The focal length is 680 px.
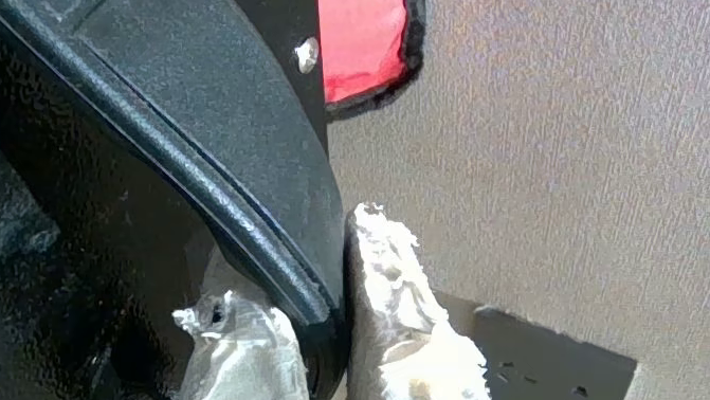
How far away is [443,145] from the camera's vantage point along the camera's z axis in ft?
1.29

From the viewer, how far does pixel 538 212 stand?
1.298ft

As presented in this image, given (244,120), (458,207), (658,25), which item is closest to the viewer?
(244,120)

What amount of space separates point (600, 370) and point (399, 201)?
16.7cm

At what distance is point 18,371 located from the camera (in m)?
0.10

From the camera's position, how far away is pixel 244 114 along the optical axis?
0.09 m

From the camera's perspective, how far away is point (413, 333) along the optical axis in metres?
0.09

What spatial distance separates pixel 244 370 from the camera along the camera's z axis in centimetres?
8.3

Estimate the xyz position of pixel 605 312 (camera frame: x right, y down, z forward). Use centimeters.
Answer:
(14.6, 6.7, 42.1)

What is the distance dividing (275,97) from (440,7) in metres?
0.26

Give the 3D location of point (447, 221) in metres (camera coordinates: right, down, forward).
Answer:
(0.054, 0.014, 0.426)

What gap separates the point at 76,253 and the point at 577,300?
366mm

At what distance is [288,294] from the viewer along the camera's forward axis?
93 millimetres

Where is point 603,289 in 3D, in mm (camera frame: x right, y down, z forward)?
(140, 52, 410)

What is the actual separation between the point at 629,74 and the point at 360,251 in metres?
0.26

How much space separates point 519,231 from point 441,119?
0.268ft

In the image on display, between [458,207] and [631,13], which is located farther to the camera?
[458,207]

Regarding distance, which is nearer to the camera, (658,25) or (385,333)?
(385,333)

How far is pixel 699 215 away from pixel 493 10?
14.2 centimetres

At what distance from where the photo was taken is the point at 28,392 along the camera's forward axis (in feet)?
0.34

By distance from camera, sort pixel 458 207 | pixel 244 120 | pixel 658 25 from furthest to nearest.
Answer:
pixel 458 207 > pixel 658 25 > pixel 244 120

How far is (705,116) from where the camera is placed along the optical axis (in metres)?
0.33

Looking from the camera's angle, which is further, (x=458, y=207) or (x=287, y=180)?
(x=458, y=207)
